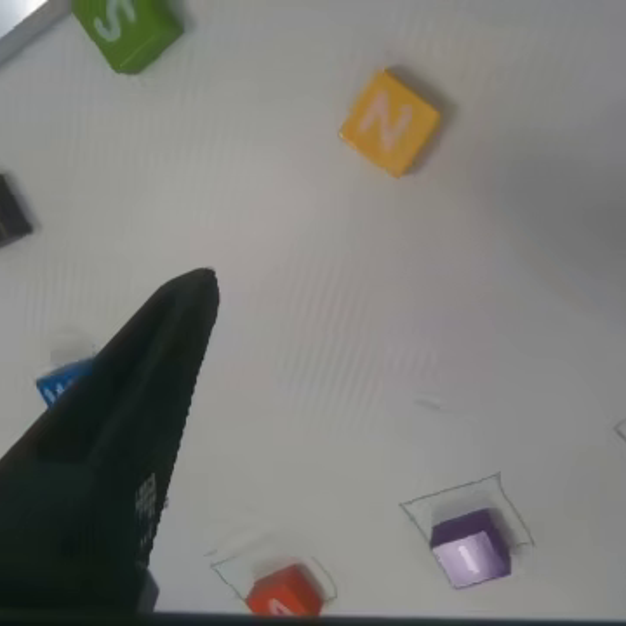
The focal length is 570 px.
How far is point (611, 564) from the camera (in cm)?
27.6
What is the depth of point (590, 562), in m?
0.278
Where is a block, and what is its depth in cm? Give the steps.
Position in the image: (390, 124)
Endpoints: (366, 158), (413, 91)
Size in pixels = sqrt((413 - 366)^2 + (158 - 91)^2) = 82 px
True size: about 3.0 cm
Distance from the camera = focal length * true size / size in pixels = 570 * 3.0 / 82 = 20.9 cm
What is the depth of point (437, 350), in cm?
25.4
